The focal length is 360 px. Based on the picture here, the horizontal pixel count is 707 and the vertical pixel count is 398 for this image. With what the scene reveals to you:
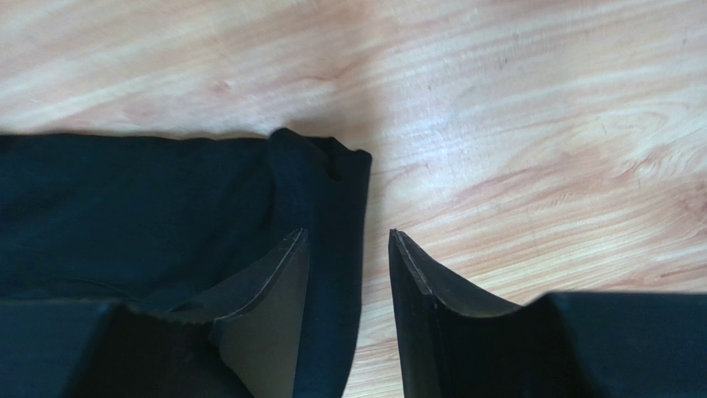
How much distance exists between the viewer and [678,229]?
0.699 feet

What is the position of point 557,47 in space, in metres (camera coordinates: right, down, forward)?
(0.107, -0.077, 0.181)

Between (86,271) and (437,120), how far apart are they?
23.3 centimetres

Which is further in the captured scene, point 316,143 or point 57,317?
point 316,143

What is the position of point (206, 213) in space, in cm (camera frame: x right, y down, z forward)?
(-8.4, 0.9, 21.1)

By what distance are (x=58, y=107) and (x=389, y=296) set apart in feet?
0.750

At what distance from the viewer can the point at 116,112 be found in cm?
20.1

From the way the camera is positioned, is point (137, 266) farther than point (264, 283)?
Yes

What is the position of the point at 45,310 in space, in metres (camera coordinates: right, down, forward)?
(-0.029, 0.011, 0.034)

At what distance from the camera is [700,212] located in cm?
20.9

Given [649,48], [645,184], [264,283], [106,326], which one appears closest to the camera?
[106,326]

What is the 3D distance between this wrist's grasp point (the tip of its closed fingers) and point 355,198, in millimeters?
50

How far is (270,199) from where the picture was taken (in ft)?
0.684

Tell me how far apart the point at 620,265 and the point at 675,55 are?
0.124 m

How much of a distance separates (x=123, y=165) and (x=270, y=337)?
17.3 cm

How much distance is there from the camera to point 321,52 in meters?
0.186

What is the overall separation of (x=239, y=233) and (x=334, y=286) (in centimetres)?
6.6

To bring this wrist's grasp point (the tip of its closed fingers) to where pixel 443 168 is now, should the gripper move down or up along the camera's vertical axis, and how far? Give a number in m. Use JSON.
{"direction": "up", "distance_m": 0.034}

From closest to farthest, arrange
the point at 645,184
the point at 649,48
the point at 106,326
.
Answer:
the point at 106,326
the point at 649,48
the point at 645,184

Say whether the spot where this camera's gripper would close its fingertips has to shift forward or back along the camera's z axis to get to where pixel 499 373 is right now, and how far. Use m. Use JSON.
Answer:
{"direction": "back", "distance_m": 0.105}

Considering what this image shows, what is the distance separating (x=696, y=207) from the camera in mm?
208

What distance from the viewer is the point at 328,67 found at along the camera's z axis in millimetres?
189

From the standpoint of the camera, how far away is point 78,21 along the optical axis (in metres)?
0.185

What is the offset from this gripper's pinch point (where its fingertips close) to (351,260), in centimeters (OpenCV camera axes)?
(0.2, 1.8, 5.3)

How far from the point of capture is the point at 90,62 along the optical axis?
0.192m

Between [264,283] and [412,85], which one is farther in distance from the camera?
[412,85]

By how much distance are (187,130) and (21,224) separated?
0.368 ft
